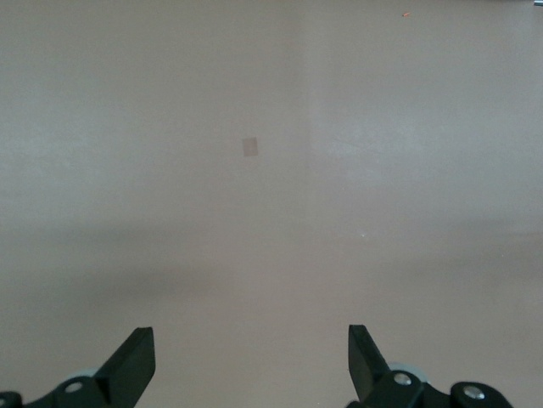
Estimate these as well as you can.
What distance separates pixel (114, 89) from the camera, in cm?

Around 51.3 centimeters.

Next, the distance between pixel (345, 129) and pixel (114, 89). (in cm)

Around 37.5 centimeters.

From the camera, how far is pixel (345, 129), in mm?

Around 547 millimeters.

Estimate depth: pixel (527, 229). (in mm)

Around 591 millimeters.

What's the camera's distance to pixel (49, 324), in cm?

Around 54.8 centimeters.

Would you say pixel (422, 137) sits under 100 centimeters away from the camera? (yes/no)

Yes.

